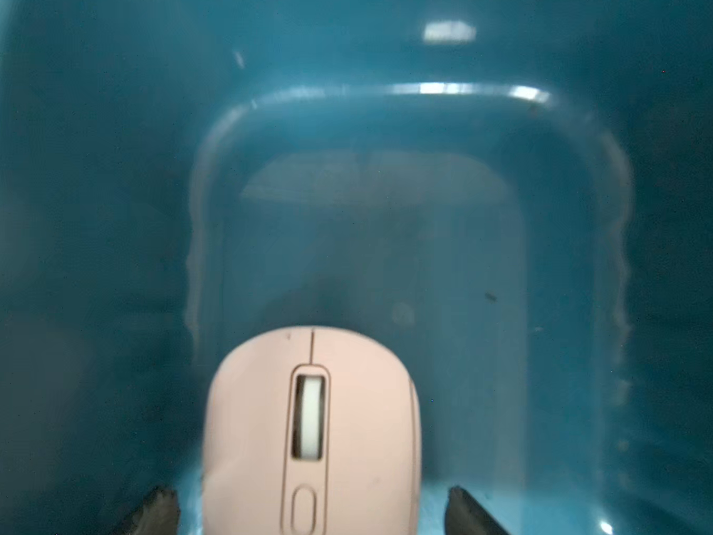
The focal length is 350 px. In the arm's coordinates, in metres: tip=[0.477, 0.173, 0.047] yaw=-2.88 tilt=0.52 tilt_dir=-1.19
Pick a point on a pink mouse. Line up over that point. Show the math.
Pink mouse: pixel (312, 449)
Going straight down, the gripper lands at: (316, 503)
Offset right in the image ≈ 0.000 m
Offset up in the image ≈ 0.015 m
Image right, in the arm's axes = (cos(yaw), sin(yaw)) = (cos(-2.88), sin(-2.88)) = (-0.966, -0.259)
Image up, in the arm's axes = (-sin(yaw), cos(yaw)) = (0.259, -0.966)
Move = offset right × image right + offset up × image up = 0.000 × (-0.966, -0.259) + 0.015 × (0.259, -0.966) = (0.004, -0.014) m
New position = tip + move = (0.477, 0.173) + (0.004, -0.014) = (0.481, 0.159) m
Distance to move = √(0.004² + (-0.014)²) = 0.015 m
Already lined up (within 0.02 m)? 0.015 < 0.02, so yes
